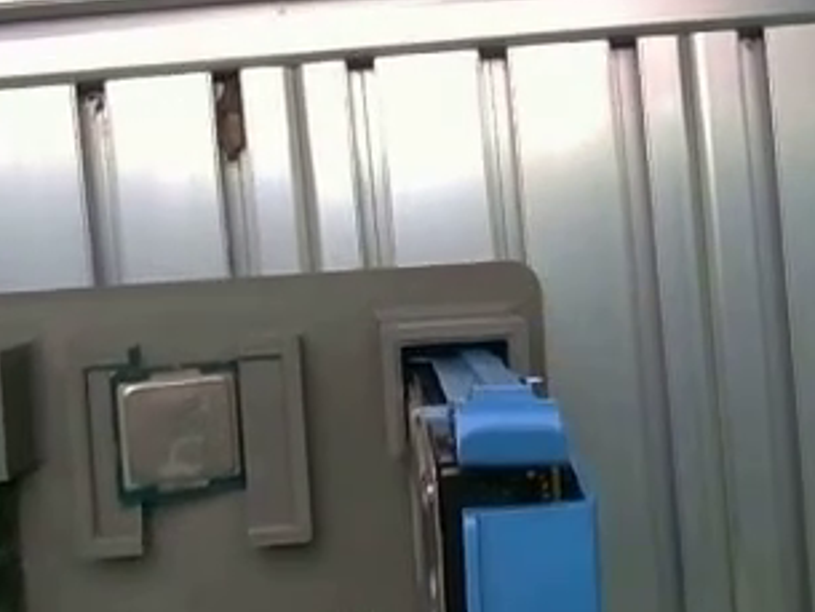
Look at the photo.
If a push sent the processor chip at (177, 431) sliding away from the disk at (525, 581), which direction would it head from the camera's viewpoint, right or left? Left
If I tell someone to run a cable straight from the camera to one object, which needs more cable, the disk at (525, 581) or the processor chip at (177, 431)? The processor chip
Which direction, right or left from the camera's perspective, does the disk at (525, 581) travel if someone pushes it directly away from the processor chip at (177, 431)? Right
